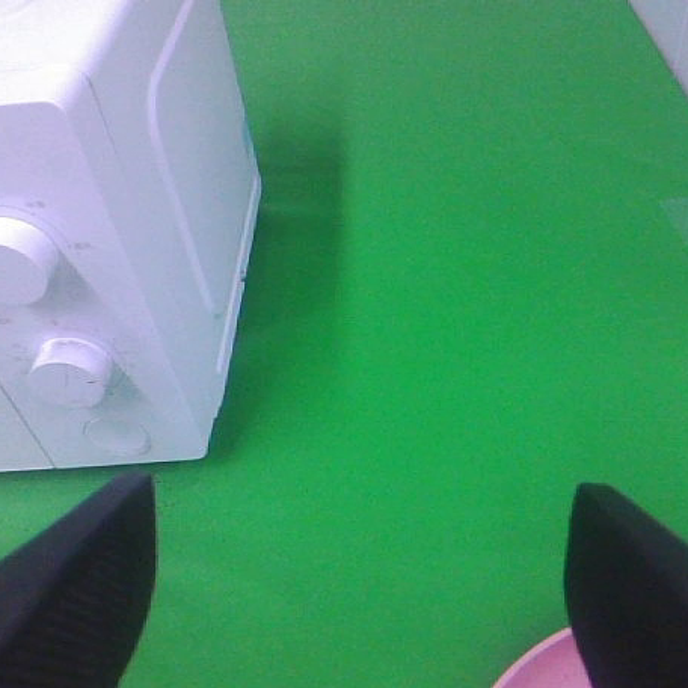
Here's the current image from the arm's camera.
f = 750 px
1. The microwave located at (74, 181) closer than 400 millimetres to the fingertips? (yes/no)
Yes
